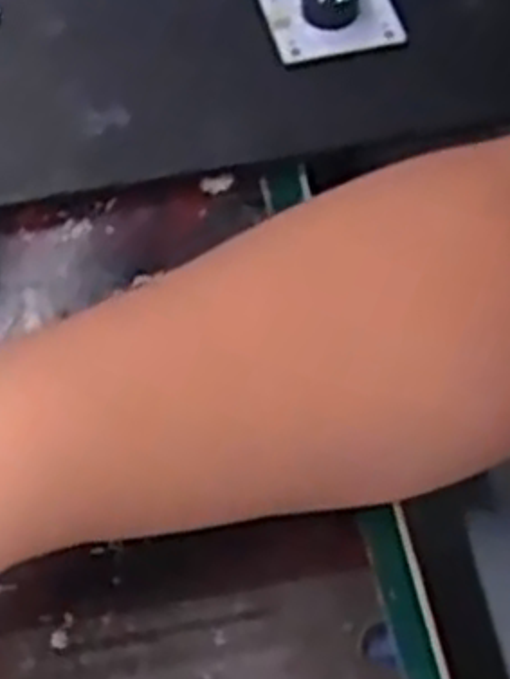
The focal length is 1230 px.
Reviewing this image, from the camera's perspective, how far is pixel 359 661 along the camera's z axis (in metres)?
0.321

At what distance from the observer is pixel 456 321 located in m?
0.318

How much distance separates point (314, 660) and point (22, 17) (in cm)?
26.2

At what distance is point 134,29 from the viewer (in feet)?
1.474

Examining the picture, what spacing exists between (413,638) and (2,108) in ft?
0.744

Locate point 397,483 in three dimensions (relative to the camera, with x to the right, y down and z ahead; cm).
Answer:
(3.8, 3.9, 33.5)

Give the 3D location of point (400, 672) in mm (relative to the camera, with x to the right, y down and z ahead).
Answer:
(37, 86, 321)

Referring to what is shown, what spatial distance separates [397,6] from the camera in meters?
0.450

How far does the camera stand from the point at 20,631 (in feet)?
1.072

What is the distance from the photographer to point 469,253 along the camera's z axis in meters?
0.321

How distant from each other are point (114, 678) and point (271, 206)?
167 mm

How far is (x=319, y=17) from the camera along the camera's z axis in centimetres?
43.3

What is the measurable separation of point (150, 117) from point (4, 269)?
2.91 inches

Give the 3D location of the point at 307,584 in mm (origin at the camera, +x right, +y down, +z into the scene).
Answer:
(14, 66, 332)

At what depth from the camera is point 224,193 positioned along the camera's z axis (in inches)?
16.19

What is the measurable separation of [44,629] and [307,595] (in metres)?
0.071

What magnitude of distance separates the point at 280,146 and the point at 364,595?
0.158 m

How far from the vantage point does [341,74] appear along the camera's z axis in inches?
17.14
